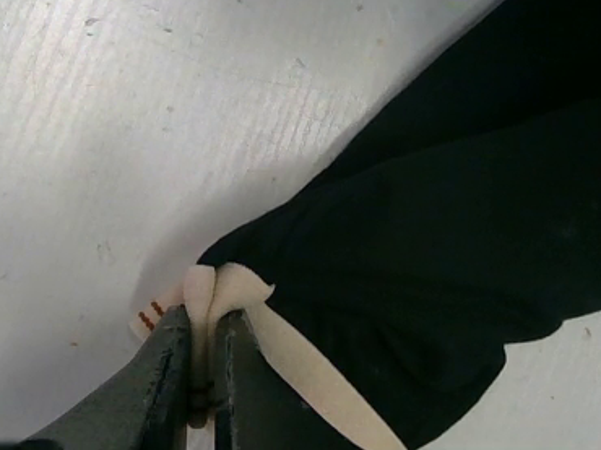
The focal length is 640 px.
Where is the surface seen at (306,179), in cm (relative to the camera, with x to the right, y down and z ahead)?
(0.1, -1.2, 16.5)

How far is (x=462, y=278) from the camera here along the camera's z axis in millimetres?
167

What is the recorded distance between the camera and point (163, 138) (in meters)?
0.15

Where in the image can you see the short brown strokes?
(145, 320)

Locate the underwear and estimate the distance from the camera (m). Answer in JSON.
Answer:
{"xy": [527, 176], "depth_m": 0.172}

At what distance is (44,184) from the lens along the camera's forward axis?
0.472 ft

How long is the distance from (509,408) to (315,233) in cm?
8.6

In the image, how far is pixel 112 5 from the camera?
14.5 cm

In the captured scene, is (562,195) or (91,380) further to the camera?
(562,195)

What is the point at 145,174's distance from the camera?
0.15m

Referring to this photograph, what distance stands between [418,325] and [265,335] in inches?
1.57

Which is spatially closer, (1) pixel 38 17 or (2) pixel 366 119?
(1) pixel 38 17

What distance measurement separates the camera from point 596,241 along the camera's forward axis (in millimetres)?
177

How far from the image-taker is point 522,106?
0.17m

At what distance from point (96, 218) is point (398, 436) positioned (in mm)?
96

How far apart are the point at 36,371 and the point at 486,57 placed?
0.14 meters

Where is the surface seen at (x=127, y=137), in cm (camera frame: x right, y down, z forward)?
(-4.2, -2.1, 14.9)

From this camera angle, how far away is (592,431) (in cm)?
20.4
